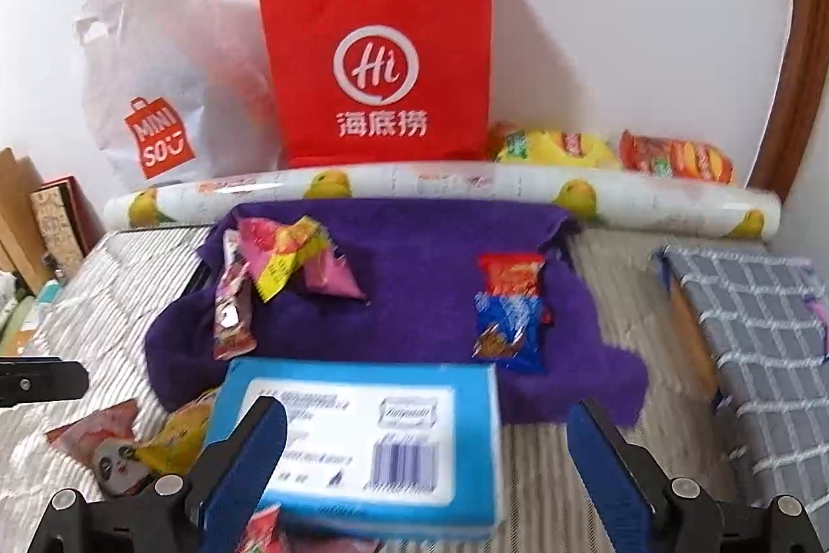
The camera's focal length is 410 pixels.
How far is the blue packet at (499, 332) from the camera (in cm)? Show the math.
True size ≈ 4.4 cm
Edge pixels: (477, 332), (538, 333)
Size in the image = √((538 − 477)² + (333 − 332)²) = 61 px
Depth = focal length × true size / size in the image = 410 × 4.4 / 61 = 29.6 cm
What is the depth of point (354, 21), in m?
0.317
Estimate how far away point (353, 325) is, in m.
0.315
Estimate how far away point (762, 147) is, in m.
0.453
